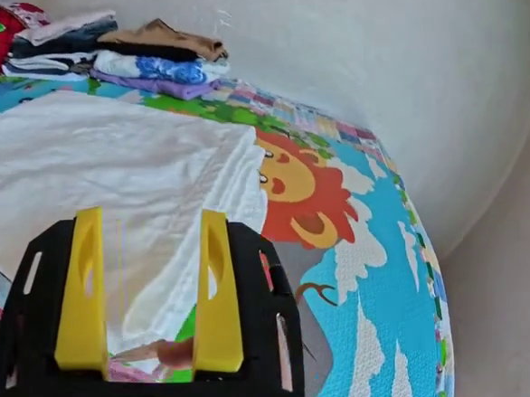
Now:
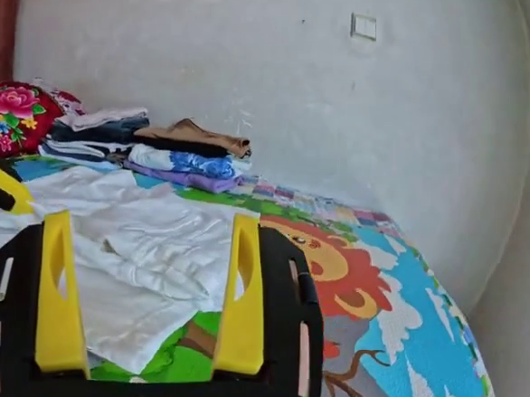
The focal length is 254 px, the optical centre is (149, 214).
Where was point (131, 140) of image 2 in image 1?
[96, 47]
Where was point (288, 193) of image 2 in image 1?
[268, 100]
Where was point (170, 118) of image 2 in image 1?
[140, 18]
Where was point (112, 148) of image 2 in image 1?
[76, 59]
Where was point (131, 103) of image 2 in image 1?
[97, 6]
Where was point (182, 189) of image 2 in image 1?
[150, 97]
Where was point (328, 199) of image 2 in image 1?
[311, 108]
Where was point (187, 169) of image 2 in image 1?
[155, 75]
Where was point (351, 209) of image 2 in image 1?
[334, 121]
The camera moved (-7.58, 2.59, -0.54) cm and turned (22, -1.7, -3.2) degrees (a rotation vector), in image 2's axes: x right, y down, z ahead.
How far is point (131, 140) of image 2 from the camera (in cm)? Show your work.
In image 1: (96, 47)
Lens distortion: too large to triangulate
Depth by eye ≈ 106.7 cm
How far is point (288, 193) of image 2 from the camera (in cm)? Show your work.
In image 1: (268, 100)
Lens distortion: too large to triangulate
Depth by eye ≈ 100.2 cm
